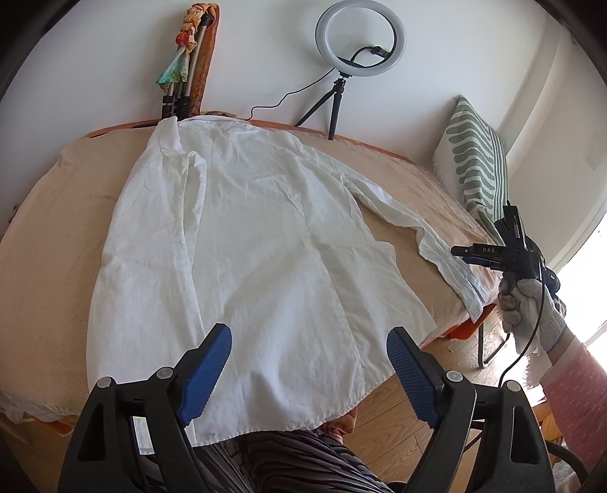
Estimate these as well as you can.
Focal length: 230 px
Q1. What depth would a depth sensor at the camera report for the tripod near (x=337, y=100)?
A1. approx. 54.0 cm

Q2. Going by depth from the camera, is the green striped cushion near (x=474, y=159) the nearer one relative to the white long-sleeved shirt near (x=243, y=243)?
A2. no

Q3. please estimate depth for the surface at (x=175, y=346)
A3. approx. 14.9 cm

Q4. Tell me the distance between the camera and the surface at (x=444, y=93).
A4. approx. 62.8 cm

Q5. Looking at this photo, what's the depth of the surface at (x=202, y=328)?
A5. approx. 16.5 cm

